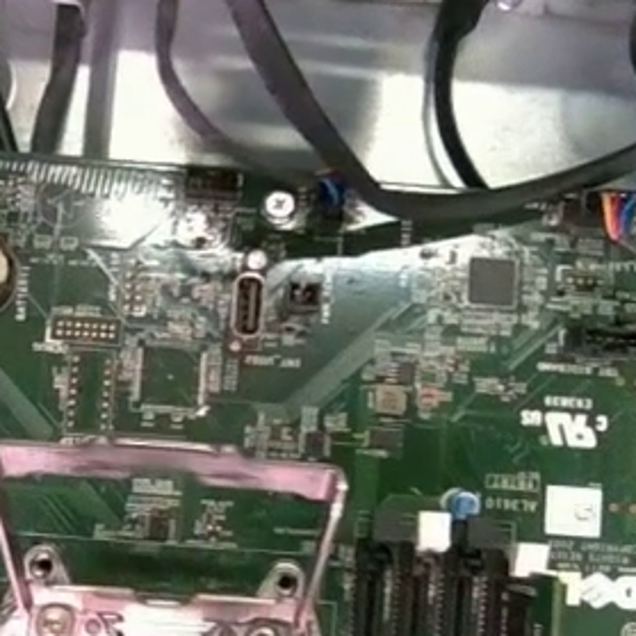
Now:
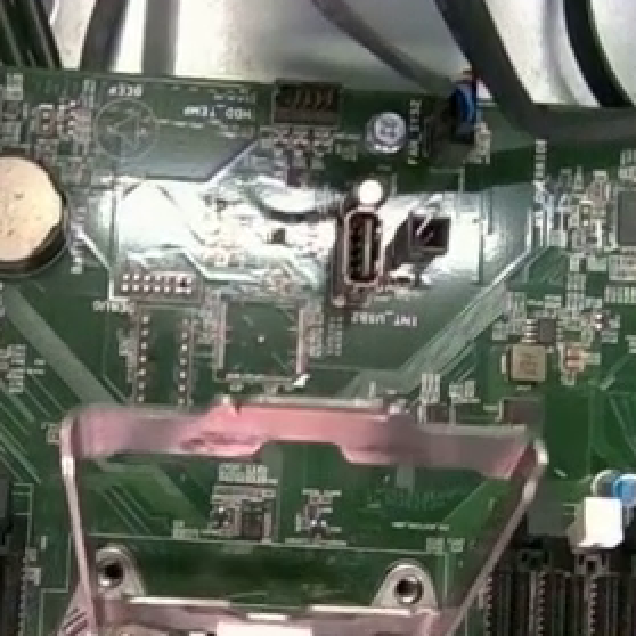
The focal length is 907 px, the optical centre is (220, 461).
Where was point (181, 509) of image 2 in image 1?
[102, 514]
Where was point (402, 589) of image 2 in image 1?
[283, 583]
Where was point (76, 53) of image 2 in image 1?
[28, 132]
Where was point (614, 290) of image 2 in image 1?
[464, 340]
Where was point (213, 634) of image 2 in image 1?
[122, 617]
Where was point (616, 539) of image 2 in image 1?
[445, 545]
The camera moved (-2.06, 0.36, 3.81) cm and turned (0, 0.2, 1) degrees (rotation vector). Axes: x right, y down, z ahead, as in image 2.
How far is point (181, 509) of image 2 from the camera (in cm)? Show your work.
Same point in image 1: (102, 514)
Lens distortion: small
Corrected for the turn = (102, 514) rotated by (0, -0.2, -1) degrees = (100, 516)
Parallax in x = 100 - 181 = -81 px
Pixels from centre = 100 - 220 = -120 px
Depth = (focal length * move right - pixels from centre * move ahead) / parallax = (907 * (-2.06) - (-120) * 3.81) / (-81) = (-1868.42 - (-457.2)) / (-81) = -1411.22 / (-81) = 17.4 cm
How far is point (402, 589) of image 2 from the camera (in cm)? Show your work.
Same point in image 1: (283, 583)
Lens distortion: small
Corrected for the turn = (283, 583) rotated by (0, -0.2, -1) degrees = (282, 582)
Parallax in x = 282 - 402 = -120 px
Pixels from centre = 282 - 220 = 62 px
Depth = (focal length * move right - pixels from centre * move ahead) / parallax = (907 * (-2.06) - 62 * 3.81) / (-120) = (-1868.42 - 236.22) / (-120) = -2104.64 / (-120) = 17.5 cm
